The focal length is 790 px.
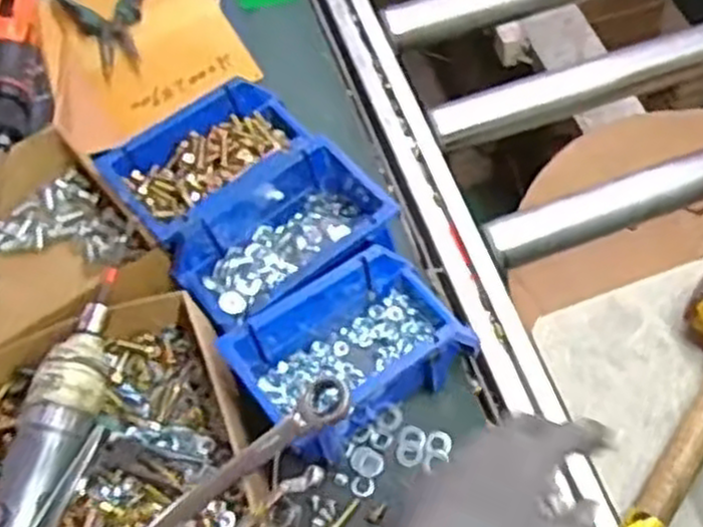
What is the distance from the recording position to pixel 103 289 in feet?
2.041

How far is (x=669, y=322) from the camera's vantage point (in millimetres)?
619

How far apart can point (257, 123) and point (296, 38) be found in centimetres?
13.9

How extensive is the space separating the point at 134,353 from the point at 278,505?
0.620 feet

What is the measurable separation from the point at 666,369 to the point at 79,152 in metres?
0.527

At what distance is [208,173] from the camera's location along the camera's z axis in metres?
0.687

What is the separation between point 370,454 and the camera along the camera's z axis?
1.914 ft

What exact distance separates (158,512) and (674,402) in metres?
0.387

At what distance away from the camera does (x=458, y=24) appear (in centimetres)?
88.8

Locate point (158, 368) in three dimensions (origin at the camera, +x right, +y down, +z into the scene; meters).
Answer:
(-0.137, 0.080, 0.617)

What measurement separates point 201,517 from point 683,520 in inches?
13.21

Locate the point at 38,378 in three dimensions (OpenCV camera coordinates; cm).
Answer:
(-19.5, 7.7, 55.4)

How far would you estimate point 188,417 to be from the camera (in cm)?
60.2

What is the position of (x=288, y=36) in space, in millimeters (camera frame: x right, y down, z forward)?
(-52, -214, 807)

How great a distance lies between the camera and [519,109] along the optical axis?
0.801 m

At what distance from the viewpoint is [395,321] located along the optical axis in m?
0.624

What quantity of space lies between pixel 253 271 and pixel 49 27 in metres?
0.358

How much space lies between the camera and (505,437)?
0.424m
